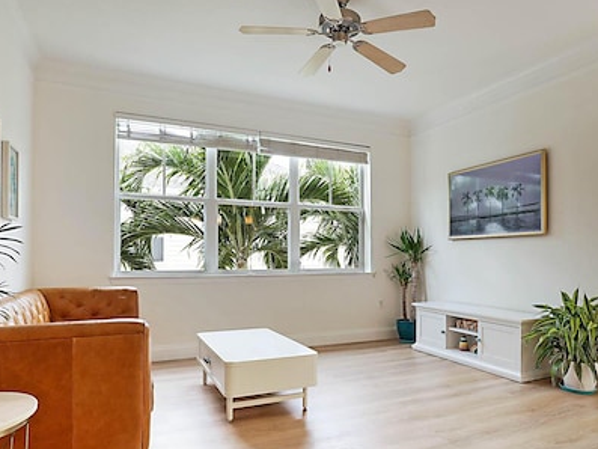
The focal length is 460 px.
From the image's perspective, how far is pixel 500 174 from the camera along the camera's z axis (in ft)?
14.6

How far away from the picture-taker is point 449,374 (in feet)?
12.6

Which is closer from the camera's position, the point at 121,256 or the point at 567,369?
the point at 567,369

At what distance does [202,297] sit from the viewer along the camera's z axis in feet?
16.1

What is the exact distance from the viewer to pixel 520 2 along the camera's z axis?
3.01 meters

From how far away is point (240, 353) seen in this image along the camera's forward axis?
3150 millimetres

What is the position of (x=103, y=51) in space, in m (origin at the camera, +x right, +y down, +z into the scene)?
(-1.62, -1.44, 4.21)

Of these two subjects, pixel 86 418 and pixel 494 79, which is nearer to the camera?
pixel 86 418

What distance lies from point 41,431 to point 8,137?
7.66ft

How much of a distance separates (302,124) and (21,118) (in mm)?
2681

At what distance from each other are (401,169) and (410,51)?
2.24 meters

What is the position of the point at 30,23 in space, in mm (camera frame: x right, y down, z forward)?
(-1932, -1454, 3728)

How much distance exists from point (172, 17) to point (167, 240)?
2230 mm

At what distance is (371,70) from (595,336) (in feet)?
9.69

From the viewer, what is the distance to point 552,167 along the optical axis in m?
3.88

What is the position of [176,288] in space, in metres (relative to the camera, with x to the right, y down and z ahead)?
(-1.22, 0.67, 4.81)

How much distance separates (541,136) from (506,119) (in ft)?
1.62

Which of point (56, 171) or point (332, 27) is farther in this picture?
point (56, 171)

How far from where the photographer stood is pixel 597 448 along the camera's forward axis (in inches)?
88.3

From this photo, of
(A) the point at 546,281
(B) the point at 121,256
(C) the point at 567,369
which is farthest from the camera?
(B) the point at 121,256

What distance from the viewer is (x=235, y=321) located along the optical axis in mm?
5003

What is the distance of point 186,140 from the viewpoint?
4.97 metres

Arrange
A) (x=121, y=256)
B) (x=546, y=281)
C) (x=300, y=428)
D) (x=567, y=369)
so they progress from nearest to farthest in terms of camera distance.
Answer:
1. (x=300, y=428)
2. (x=567, y=369)
3. (x=546, y=281)
4. (x=121, y=256)
